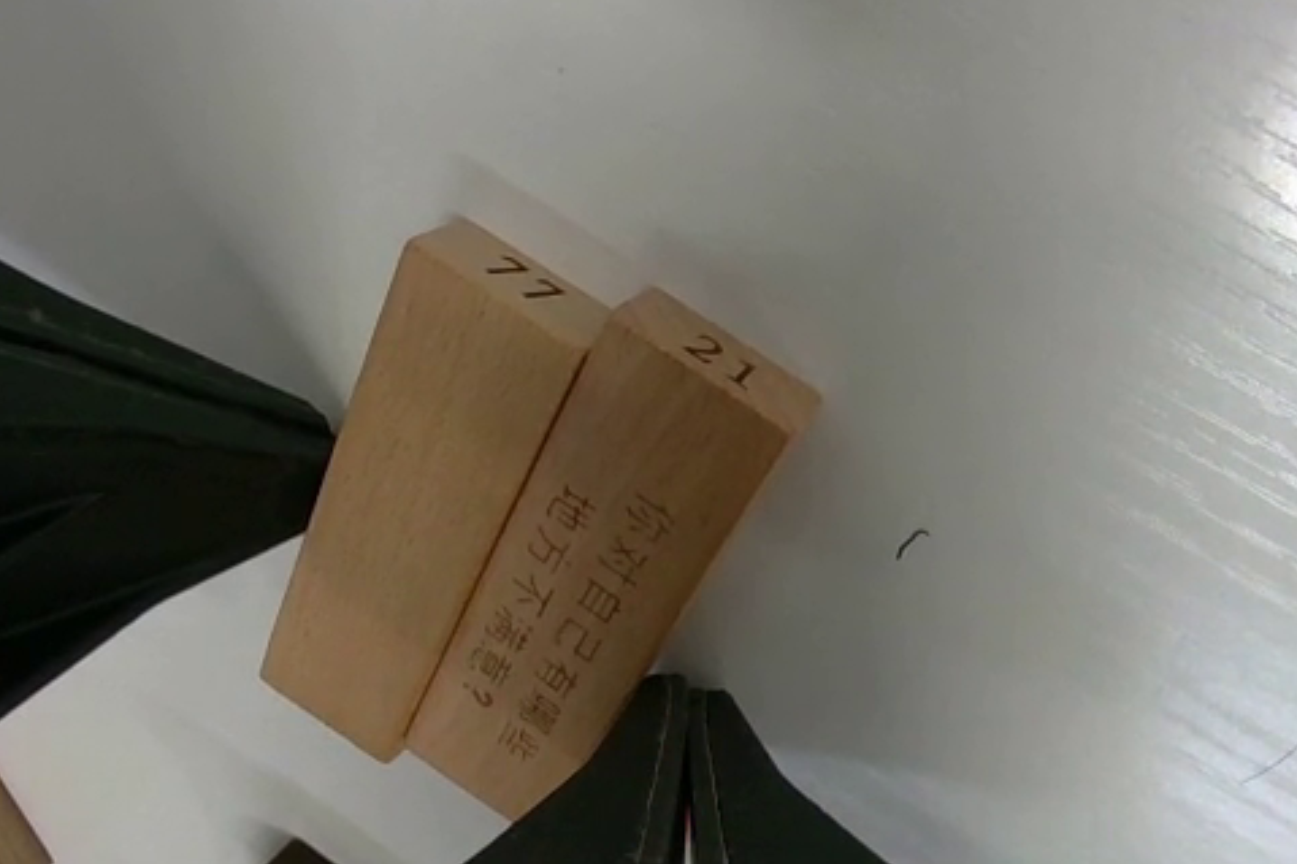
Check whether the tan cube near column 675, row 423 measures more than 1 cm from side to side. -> Yep
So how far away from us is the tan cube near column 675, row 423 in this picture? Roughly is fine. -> 12 cm
